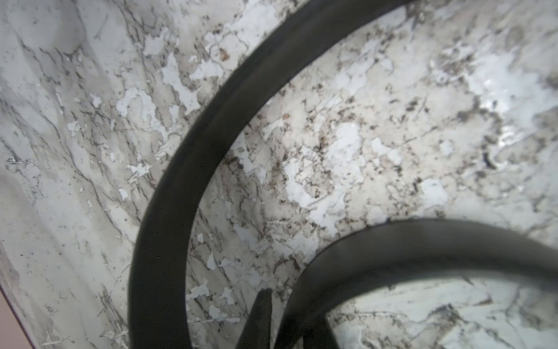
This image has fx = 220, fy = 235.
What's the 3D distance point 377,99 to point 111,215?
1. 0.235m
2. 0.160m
2.
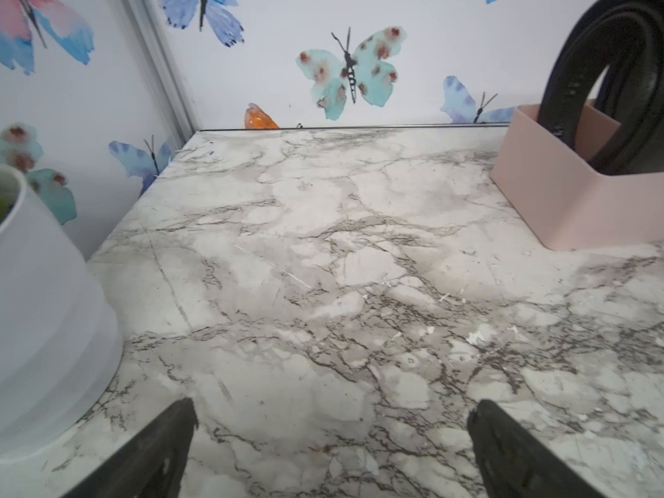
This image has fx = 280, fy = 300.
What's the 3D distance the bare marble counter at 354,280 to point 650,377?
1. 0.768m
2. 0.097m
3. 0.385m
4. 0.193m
4.
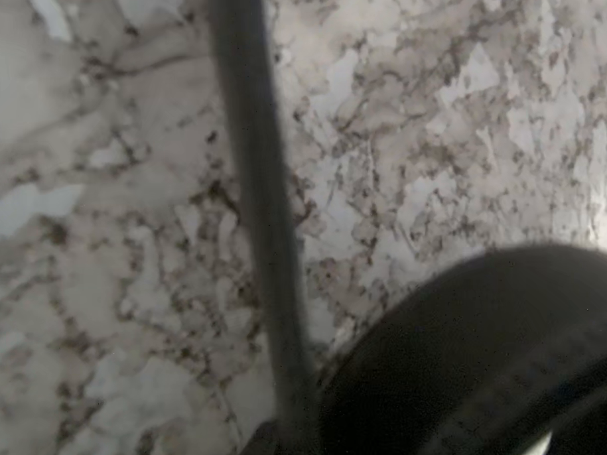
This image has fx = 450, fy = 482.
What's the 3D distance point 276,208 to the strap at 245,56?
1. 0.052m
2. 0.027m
2.
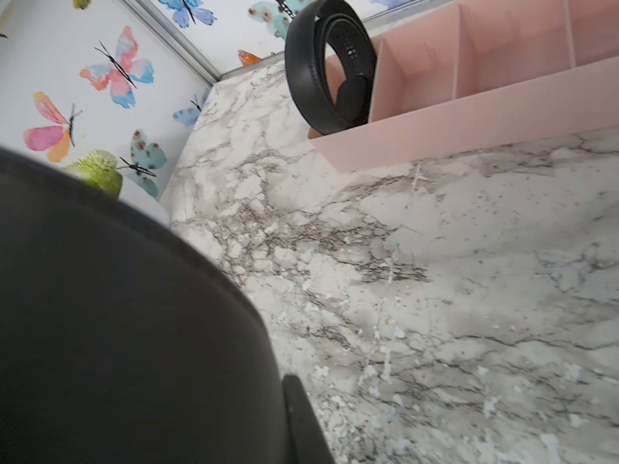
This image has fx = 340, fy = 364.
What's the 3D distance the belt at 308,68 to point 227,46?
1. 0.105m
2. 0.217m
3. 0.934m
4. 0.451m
4.
